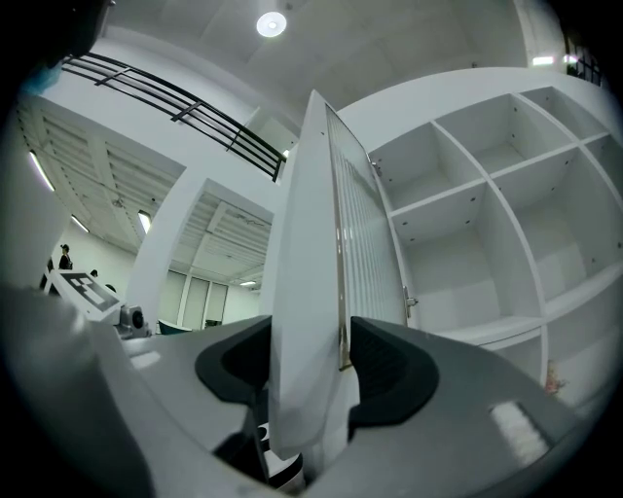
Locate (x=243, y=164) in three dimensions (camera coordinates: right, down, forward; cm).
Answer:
(-73.1, -85.9, 135.7)

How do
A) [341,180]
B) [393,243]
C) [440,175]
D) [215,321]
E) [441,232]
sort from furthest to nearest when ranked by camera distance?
[215,321]
[440,175]
[441,232]
[393,243]
[341,180]

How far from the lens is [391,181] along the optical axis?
0.60 meters

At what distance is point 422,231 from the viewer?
398 millimetres

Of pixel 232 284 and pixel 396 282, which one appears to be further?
pixel 232 284

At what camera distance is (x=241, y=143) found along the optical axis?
174.9cm

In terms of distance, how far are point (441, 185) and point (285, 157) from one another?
2.31 meters

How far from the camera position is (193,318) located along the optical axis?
4.54 m

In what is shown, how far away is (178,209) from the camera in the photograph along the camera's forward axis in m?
0.85

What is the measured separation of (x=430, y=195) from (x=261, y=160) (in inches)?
83.49

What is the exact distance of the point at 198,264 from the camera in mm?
3667

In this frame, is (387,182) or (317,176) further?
(387,182)

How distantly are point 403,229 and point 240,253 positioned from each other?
3.15 meters

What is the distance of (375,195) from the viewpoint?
31.3 centimetres

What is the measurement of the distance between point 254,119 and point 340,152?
4.28 metres

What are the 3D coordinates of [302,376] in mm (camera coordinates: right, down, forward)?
(-7, 80, 72)

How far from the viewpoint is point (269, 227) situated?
6.975 feet

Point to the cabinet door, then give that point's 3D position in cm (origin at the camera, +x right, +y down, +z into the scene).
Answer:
(313, 225), at (0.1, -1.6, 11.3)
